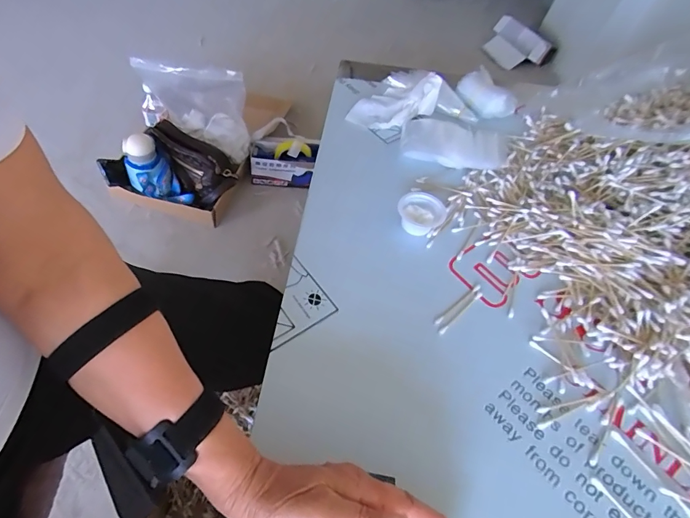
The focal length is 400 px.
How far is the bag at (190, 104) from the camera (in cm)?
105.6
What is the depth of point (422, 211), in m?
0.48
